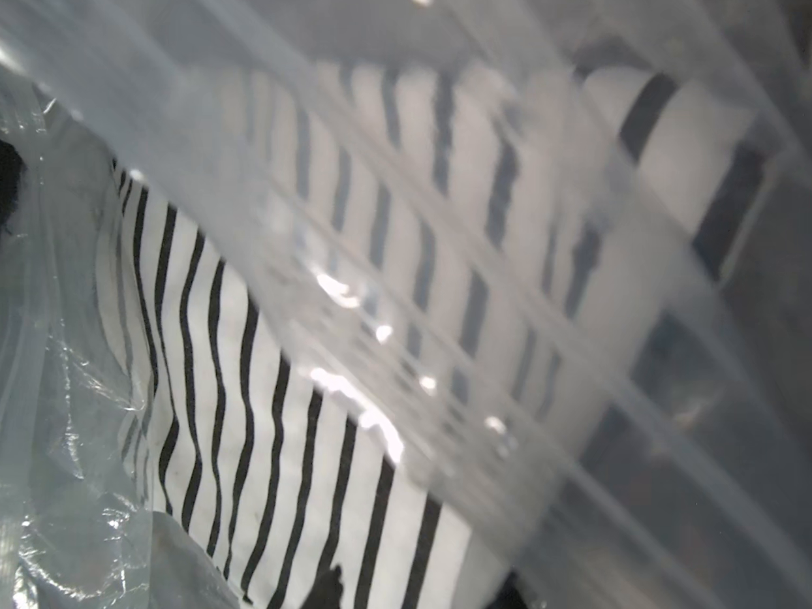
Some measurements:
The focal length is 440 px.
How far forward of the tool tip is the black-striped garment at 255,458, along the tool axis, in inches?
About 2.4 inches along the axis.
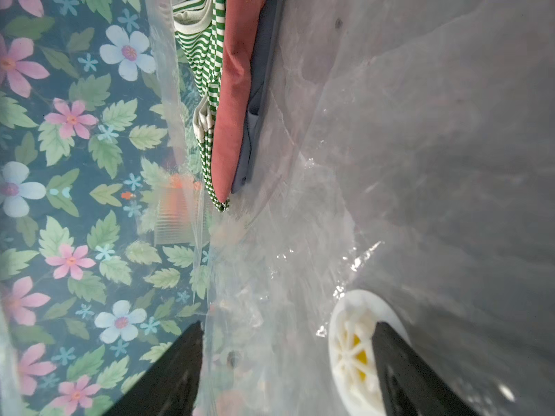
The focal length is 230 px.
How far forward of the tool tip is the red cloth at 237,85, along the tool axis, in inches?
About 6.8 inches along the axis.
